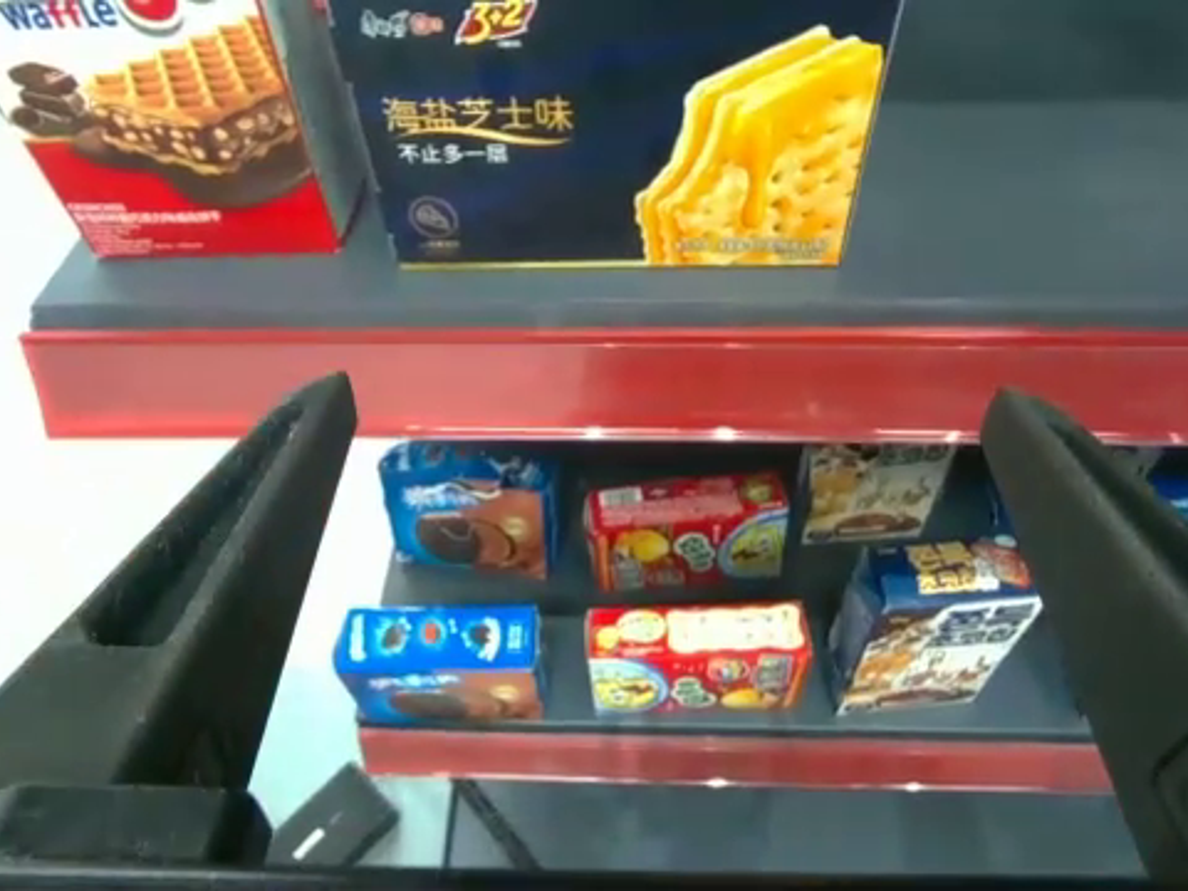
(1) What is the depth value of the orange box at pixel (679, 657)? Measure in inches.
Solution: 22.0 in
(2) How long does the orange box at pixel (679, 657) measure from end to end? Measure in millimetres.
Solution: 151 mm
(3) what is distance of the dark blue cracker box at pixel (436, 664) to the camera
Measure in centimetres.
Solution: 55.3 cm
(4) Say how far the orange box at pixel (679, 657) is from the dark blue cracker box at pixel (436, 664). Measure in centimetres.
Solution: 16.5 cm
